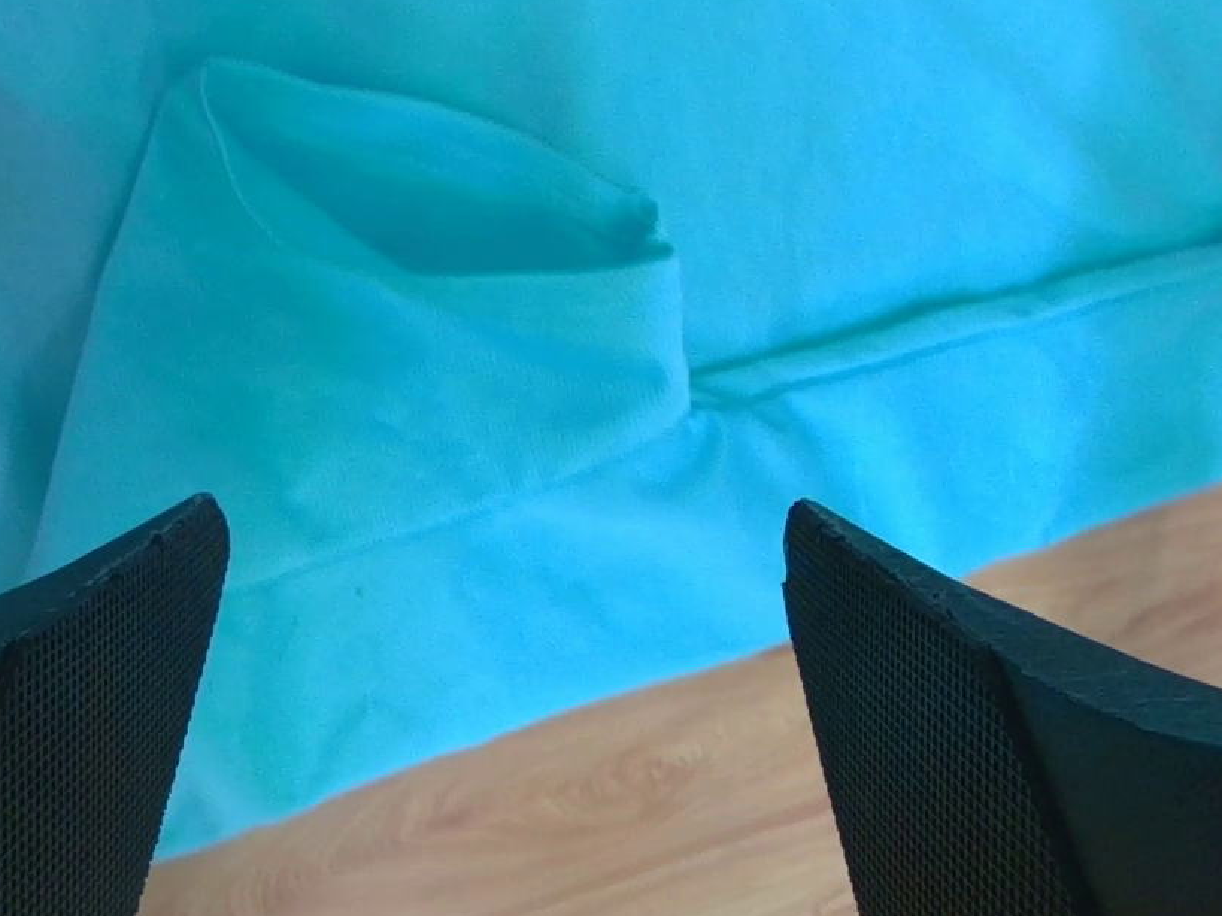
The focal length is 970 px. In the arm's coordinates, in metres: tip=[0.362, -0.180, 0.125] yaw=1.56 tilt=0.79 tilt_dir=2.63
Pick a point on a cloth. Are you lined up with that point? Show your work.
Cloth: at (517, 205)
Where the gripper would land if it went straight down: (325, 398)
Gap right in the picture ≈ 0.056 m
Gap up in the picture ≈ 0.047 m
Picture right, in the arm's axes = (cos(yaw), sin(yaw)) = (cos(1.56), sin(1.56)) = (0.011, 1.000)
Picture up, in the arm's axes = (-sin(yaw), cos(yaw)) = (-1.000, 0.011)
Move = gap right · picture right + gap up · picture up = 0.056 · (0.011, 1.000) + 0.047 · (-1.000, 0.011) = (-0.046, 0.057) m
Target = tip + move = (0.362, -0.180) + (-0.046, 0.057) = (0.316, -0.123) m
Distance to move = √((-0.046)² + 0.057²) = 0.073 m
Lined up (within 0.02 m)? 0.073 ≥ 0.02, so no
